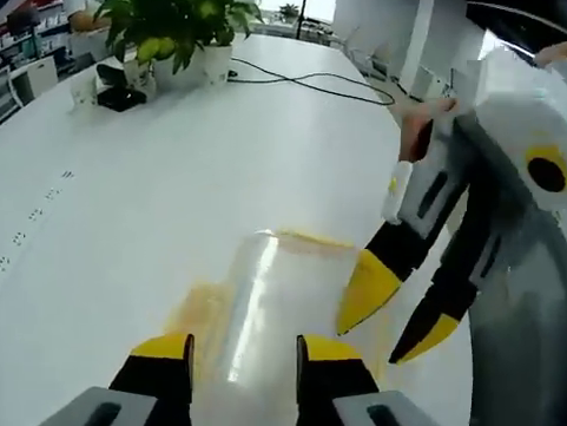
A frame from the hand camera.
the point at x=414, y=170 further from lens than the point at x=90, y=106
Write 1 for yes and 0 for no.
0

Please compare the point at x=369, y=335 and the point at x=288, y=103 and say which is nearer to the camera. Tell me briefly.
The point at x=369, y=335 sits closer.

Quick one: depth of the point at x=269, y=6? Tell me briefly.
About 152.4 inches.

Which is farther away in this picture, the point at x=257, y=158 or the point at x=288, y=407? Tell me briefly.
I'd go with the point at x=257, y=158.

